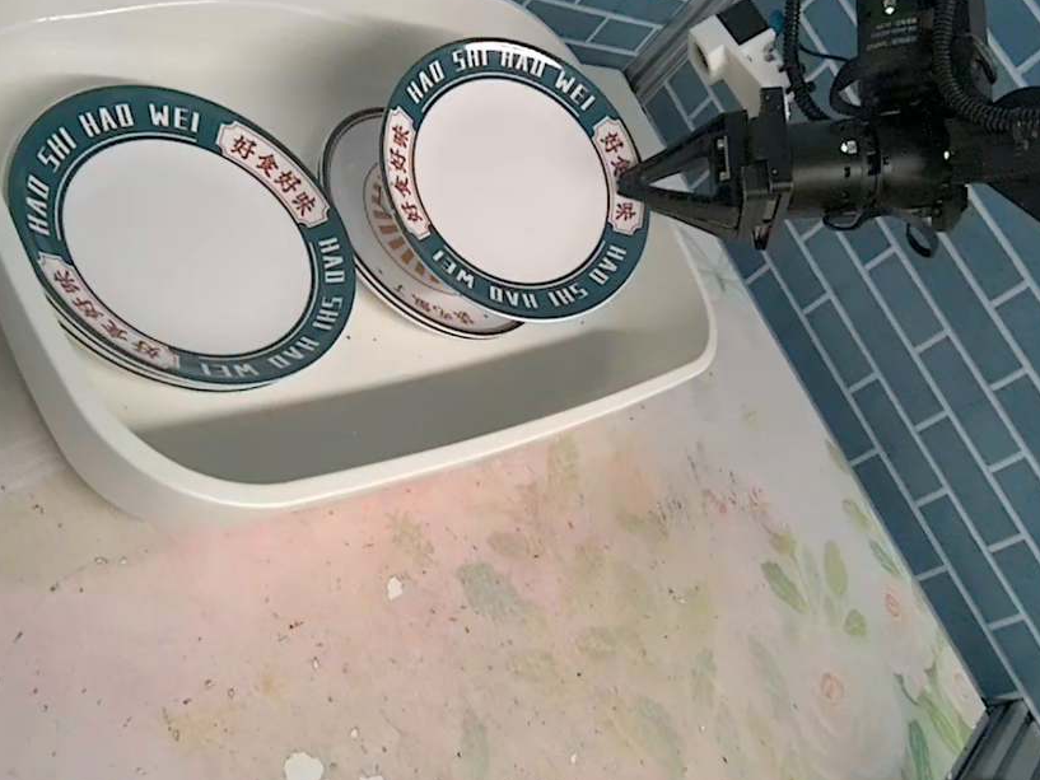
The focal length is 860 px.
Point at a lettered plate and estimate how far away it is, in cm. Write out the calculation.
Location: (357, 181)
Opposite edges: (332, 132), (464, 336)
Apparent size = √((464 − 332)² + (336 − 132)²) = 243 px
Actual size ≈ 15.3 cm
Distance from the camera = focal length × actual size / apparent size = 860 × 15.3 / 243 = 54.1 cm
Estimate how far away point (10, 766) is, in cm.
32.3
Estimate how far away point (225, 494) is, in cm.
33.2
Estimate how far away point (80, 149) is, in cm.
44.1
